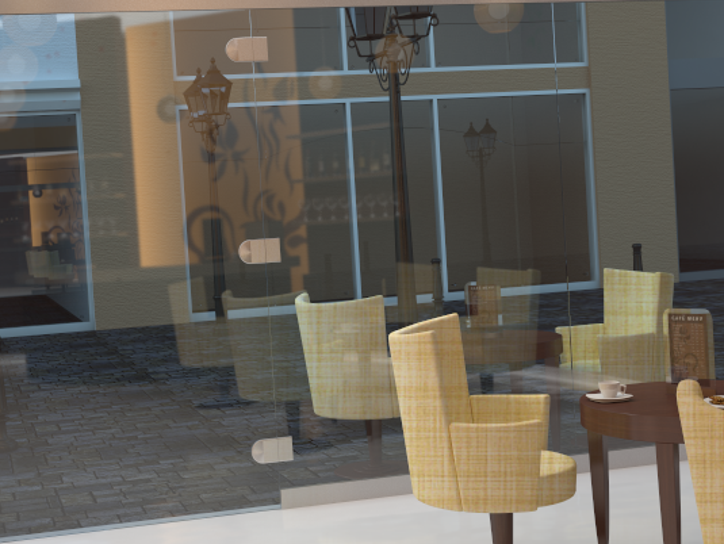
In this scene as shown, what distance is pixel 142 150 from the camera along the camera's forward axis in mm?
5752

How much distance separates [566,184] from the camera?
6477 mm

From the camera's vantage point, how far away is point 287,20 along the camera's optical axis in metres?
5.96

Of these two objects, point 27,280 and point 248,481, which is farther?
point 248,481

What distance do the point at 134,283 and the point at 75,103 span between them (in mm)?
911

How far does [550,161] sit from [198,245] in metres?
1.94

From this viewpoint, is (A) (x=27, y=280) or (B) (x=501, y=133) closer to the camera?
(A) (x=27, y=280)

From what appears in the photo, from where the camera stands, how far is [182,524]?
5.80 meters

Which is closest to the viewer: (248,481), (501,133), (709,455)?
(709,455)

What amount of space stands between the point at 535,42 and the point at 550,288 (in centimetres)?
130

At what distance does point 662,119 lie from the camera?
665cm

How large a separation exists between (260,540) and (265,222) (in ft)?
5.09

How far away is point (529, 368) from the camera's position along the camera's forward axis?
6.44 metres

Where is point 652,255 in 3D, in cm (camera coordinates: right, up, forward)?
(156, 9, 665)

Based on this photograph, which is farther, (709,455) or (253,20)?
(253,20)

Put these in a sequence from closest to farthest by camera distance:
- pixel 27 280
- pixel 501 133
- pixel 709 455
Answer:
pixel 709 455
pixel 27 280
pixel 501 133

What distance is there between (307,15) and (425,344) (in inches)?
90.3

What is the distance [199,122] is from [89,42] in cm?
65

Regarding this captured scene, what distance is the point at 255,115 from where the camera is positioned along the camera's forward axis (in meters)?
5.93

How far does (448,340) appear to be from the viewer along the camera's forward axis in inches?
197

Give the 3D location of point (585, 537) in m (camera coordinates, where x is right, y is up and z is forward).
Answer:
(0.96, -1.15, 5.29)

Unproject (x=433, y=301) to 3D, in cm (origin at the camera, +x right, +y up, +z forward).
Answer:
(37, -15, 625)

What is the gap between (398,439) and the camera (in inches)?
245
